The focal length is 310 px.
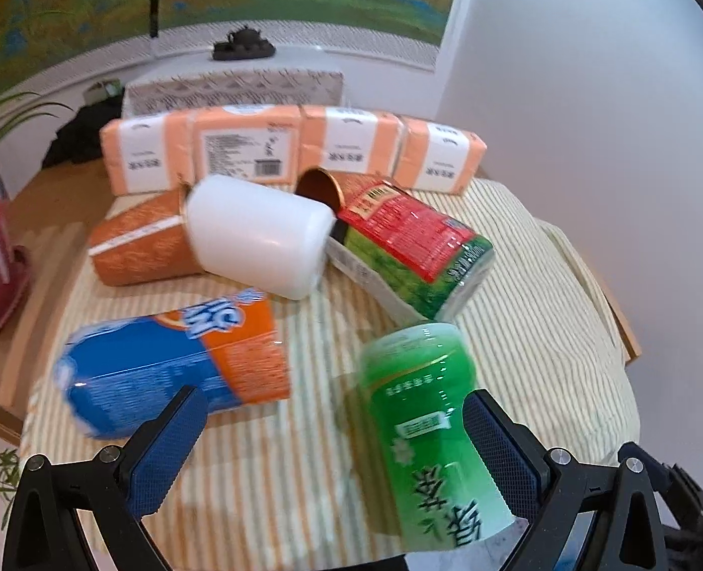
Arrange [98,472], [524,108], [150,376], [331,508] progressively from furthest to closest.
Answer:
[524,108] > [331,508] > [150,376] > [98,472]

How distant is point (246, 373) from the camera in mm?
136

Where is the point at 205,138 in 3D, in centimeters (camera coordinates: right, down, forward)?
(-14.8, -15.4, 26.8)

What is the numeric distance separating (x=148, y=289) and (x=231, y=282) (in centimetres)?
7.2

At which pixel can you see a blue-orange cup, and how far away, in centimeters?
(173, 361), 12.3 centimeters

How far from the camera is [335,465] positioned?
0.16 m

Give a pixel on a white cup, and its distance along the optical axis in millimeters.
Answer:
[256, 236], 187 millimeters

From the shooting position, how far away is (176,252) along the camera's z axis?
188mm

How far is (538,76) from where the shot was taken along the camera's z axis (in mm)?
849

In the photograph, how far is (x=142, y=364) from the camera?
11.6 cm

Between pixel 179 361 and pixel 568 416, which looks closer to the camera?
pixel 179 361

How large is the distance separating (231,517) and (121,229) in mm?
203

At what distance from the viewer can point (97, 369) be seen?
0.345ft

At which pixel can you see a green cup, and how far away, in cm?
(422, 432), 13.1 cm

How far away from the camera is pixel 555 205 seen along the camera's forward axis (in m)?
0.92

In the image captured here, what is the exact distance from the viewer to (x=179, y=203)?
0.18 meters

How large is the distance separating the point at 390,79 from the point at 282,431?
1807mm

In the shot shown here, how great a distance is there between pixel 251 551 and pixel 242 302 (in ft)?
0.46

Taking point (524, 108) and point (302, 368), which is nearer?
point (302, 368)

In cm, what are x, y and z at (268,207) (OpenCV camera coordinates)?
(-5.3, -5.1, 19.2)

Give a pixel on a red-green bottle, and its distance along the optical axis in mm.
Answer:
(410, 251), 186 mm

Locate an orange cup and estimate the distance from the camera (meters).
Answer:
[141,246], 0.178 meters
